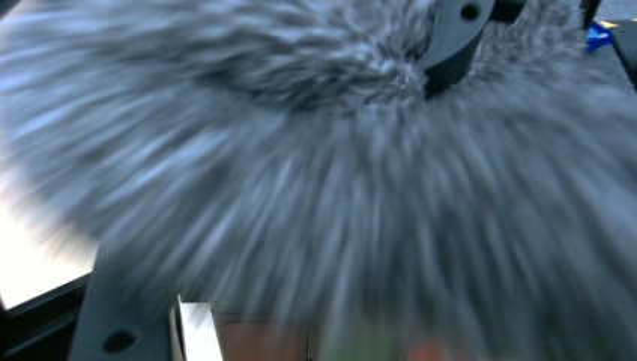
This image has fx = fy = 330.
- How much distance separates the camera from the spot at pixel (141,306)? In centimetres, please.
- 5.5 cm
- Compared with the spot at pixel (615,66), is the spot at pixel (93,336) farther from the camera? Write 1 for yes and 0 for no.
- 0
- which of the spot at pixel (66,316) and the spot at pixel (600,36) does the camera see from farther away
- the spot at pixel (600,36)
